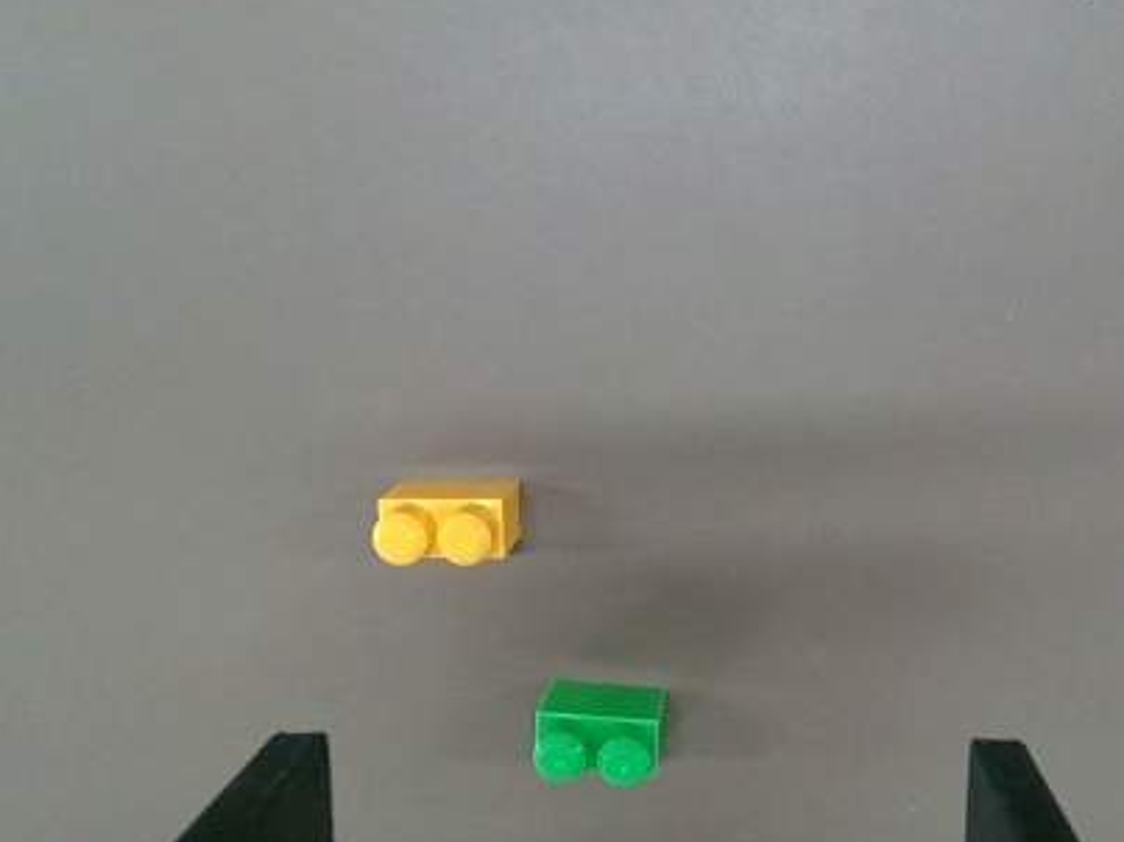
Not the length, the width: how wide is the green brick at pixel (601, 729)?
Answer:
6.4 centimetres
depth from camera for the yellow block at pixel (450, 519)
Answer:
51.7 centimetres
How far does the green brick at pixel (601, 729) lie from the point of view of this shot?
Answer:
53.8 centimetres
